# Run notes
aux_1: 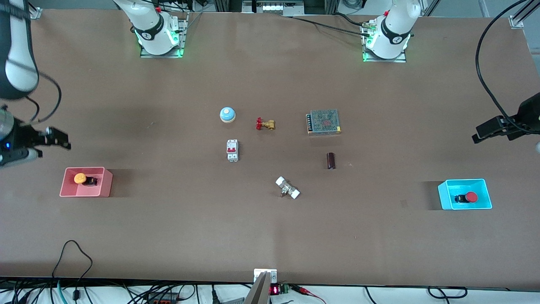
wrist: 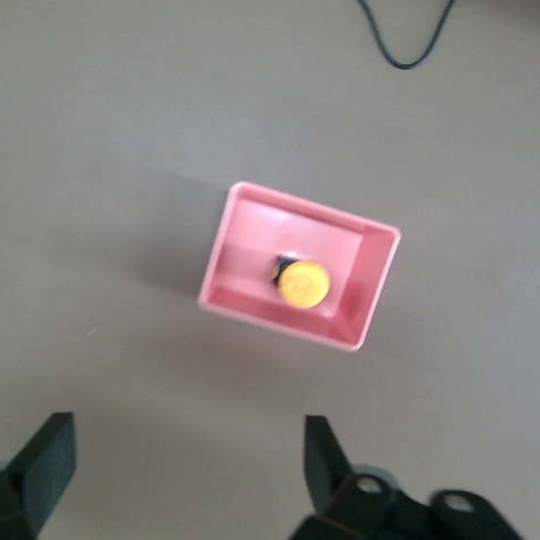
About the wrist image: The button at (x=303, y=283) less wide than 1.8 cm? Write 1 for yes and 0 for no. 0
